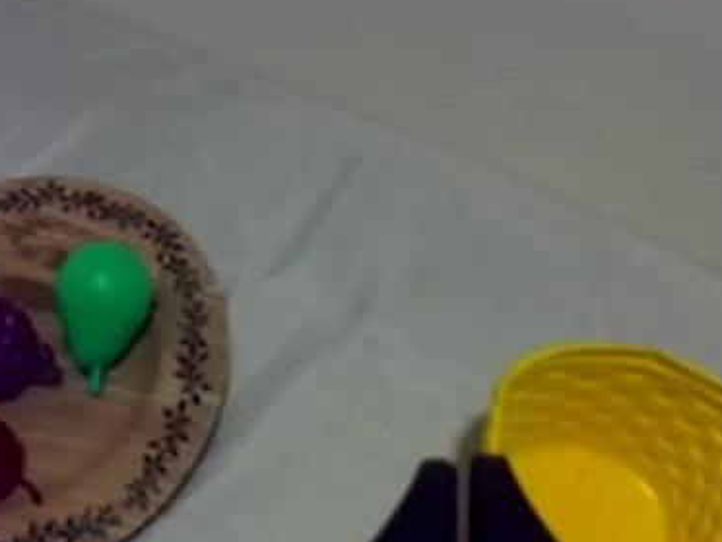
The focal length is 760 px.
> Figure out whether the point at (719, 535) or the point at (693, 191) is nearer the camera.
The point at (719, 535).
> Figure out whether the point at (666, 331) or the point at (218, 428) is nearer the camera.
The point at (218, 428).
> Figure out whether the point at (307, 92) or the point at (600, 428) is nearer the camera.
The point at (600, 428).
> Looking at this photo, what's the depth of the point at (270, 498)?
0.431 meters.
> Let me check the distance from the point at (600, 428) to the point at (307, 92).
0.380 meters.
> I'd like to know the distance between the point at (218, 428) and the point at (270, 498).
0.056 meters.
